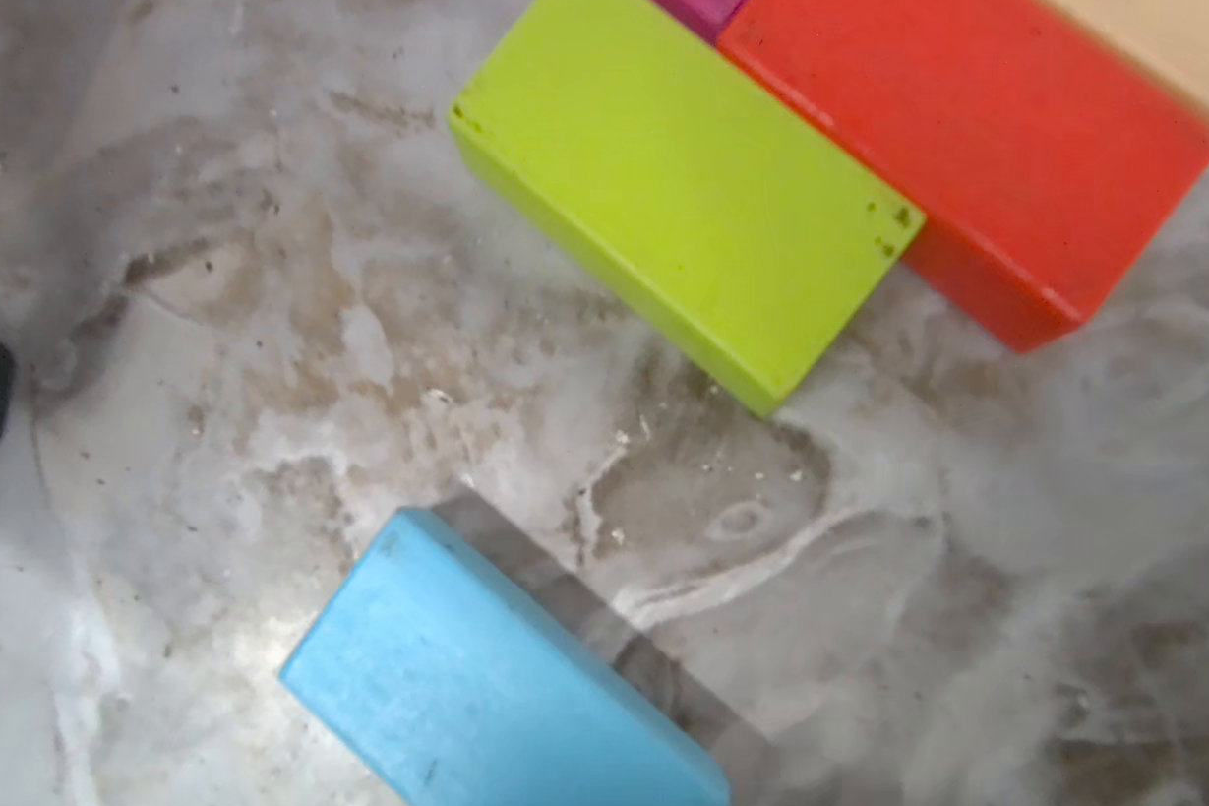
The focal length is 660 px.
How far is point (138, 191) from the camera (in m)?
0.11
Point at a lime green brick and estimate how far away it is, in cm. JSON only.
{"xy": [704, 202], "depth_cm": 8.8}
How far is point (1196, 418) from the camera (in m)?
0.10
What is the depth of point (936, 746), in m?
0.10
